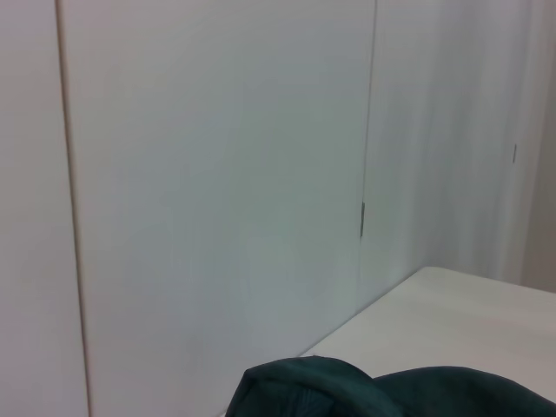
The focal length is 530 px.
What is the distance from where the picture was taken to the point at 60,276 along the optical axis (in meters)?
0.310

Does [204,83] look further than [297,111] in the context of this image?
No

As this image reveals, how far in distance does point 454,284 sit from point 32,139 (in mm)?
643

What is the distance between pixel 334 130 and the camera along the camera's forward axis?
1.764ft

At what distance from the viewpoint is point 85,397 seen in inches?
13.42

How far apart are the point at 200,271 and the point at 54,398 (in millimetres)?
133

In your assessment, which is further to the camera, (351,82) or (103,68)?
(351,82)

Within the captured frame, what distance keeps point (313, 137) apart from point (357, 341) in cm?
24.0

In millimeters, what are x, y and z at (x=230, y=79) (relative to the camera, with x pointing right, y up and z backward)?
(-31, 99, -398)

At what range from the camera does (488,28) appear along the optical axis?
2.910 ft

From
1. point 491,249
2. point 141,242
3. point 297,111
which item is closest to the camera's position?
point 141,242

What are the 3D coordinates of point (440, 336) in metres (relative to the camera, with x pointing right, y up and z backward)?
(0.192, -0.144, -0.611)

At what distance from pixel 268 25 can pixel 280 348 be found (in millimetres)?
302

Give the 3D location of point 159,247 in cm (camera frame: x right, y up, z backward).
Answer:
(-7.8, -2.5, -36.9)

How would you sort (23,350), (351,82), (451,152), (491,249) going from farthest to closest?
1. (491,249)
2. (451,152)
3. (351,82)
4. (23,350)

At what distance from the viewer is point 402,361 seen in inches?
21.86

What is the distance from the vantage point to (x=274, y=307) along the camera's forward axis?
0.504 m

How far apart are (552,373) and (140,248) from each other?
0.438m

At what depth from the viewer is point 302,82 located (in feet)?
1.562

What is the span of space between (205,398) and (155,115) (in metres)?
0.239

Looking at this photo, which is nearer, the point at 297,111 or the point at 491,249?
the point at 297,111

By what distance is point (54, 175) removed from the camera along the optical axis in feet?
0.967

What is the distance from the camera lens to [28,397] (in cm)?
30.7
